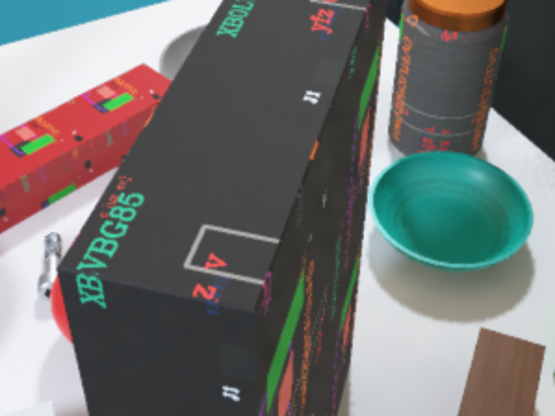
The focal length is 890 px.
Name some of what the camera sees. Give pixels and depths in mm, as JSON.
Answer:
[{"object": "bowl", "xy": [450, 210], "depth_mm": 650}, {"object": "box", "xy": [39, 160], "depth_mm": 632}]

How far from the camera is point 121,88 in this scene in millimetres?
692

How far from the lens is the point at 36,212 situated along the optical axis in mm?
650

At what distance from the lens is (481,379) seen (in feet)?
1.644

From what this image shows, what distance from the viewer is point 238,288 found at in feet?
0.739

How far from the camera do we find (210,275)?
0.749ft

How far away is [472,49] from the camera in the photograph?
0.606 m
